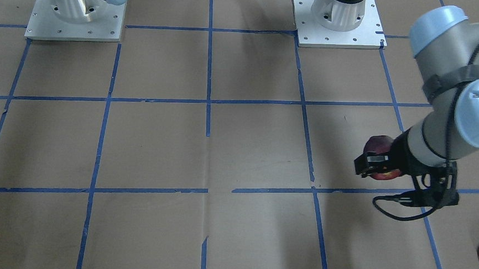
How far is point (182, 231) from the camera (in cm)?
80.4
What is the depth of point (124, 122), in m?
0.933
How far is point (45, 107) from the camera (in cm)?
94.1
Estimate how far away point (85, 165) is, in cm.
87.0
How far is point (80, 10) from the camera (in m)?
1.043
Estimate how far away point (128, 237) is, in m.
0.796
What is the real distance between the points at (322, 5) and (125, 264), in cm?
82.9
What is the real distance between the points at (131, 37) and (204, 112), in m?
0.316
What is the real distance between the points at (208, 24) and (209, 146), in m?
0.395
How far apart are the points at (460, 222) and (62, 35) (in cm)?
108.5
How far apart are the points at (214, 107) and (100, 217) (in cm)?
36.4
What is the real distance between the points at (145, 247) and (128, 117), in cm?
32.3
